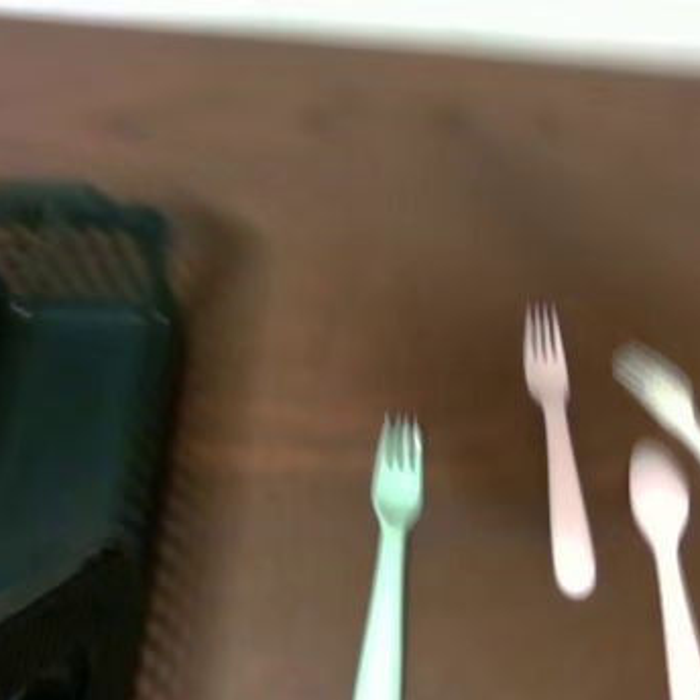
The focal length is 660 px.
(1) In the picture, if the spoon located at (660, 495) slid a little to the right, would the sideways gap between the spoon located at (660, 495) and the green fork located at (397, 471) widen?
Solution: yes
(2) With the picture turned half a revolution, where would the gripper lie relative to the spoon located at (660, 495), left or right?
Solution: right
